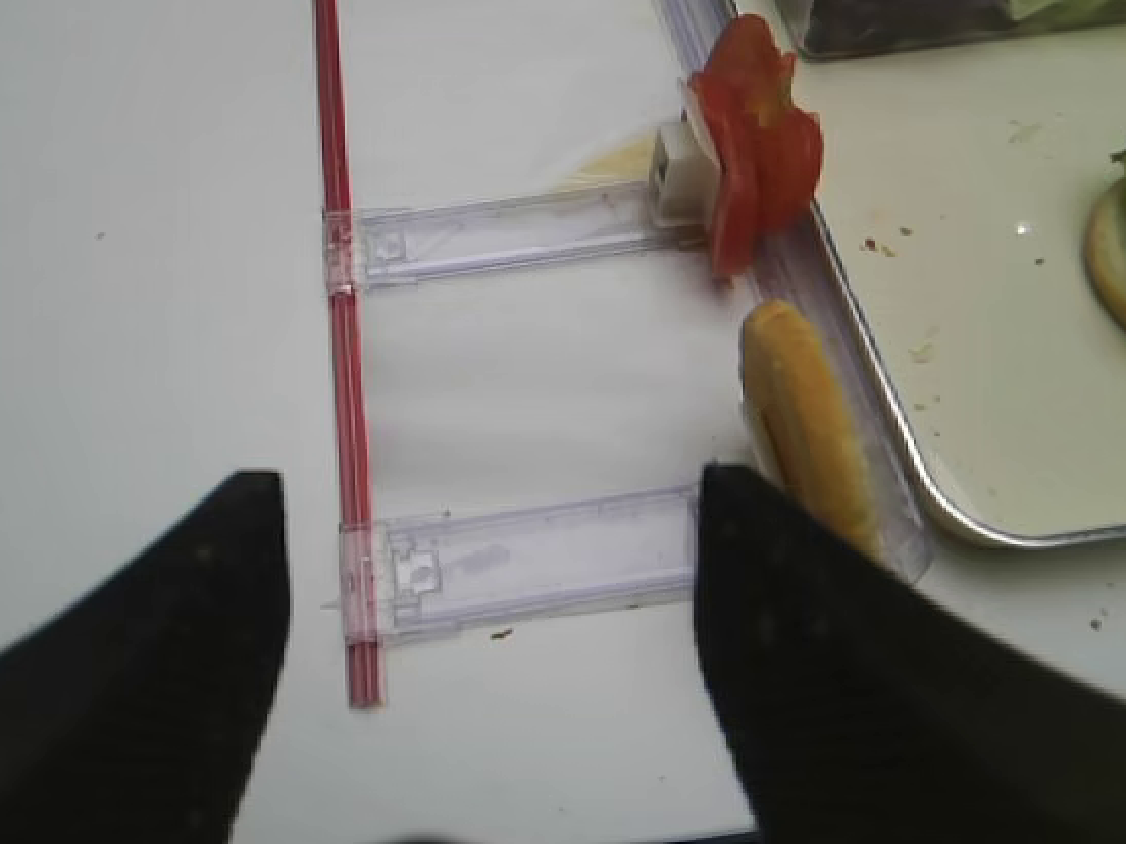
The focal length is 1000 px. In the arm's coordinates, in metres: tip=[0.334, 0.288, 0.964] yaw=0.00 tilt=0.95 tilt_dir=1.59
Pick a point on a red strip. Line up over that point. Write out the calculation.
Red strip: pixel (345, 312)
Spot straight below the gripper: (507, 791)
Offset right in the image ~ -0.059 m
Offset up in the image ~ 0.170 m
Image right, in the arm's axes = (cos(yaw), sin(yaw)) = (cos(0.00), sin(0.00)) = (1.000, 0.000)
Image up, in the arm's axes = (-sin(yaw), cos(yaw)) = (0.000, 1.000)
Move = offset right * image right + offset up * image up = -0.059 * (1.000, 0.000) + 0.170 * (0.000, 1.000) = (-0.059, 0.170) m
Goal = tip + move = (0.334, 0.288) + (-0.059, 0.170) = (0.275, 0.458) m
Length of the move = sqrt((-0.059)**2 + 0.170**2) = 0.180 m
Lined up before moving (within 0.02 m)? 0.180 >= 0.02, so no
